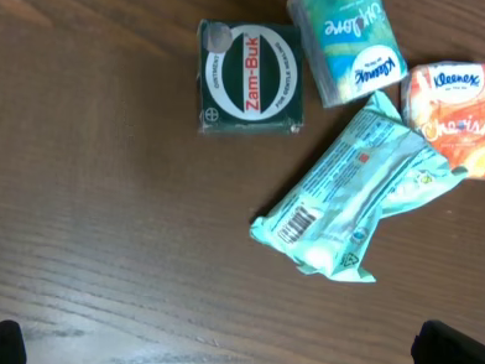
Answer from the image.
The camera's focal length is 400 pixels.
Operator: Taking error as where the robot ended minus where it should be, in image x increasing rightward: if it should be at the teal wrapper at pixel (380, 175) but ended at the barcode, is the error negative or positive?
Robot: negative
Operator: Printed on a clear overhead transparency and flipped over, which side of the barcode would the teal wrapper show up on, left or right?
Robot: left
